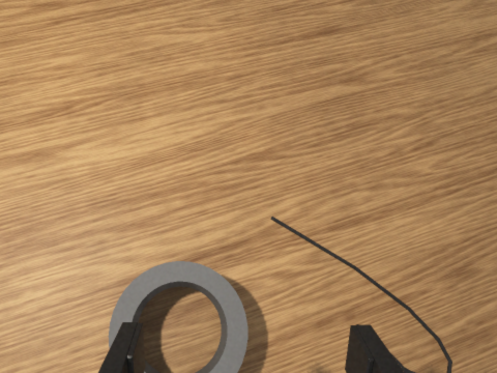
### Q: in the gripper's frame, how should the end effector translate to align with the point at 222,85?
Left: 0.5 cm, up: 7.3 cm

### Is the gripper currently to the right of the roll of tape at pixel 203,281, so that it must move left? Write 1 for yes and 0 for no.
1

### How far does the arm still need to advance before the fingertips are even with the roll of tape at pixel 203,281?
16.9 cm

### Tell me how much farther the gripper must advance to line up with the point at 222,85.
34.4 cm

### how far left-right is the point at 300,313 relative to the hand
Right: 6.9 cm

